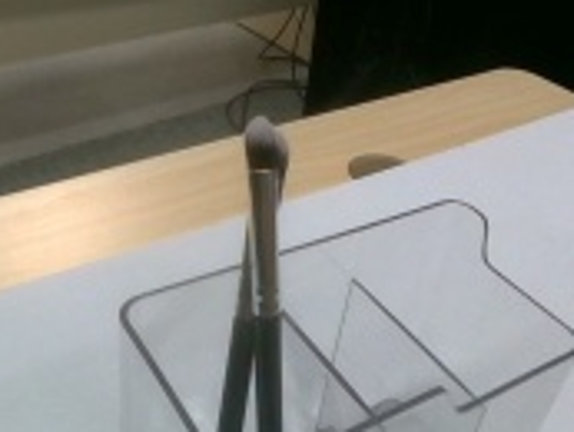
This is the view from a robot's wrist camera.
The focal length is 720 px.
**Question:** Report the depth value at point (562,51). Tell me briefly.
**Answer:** In camera coordinates, point (562,51) has a depth of 1.24m.

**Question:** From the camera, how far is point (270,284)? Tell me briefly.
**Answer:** The distance between the lens and point (270,284) is 0.20m.

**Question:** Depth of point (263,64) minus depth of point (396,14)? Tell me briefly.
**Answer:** The depth gap between point (396,14) and the farther point (263,64) is 0.65m.

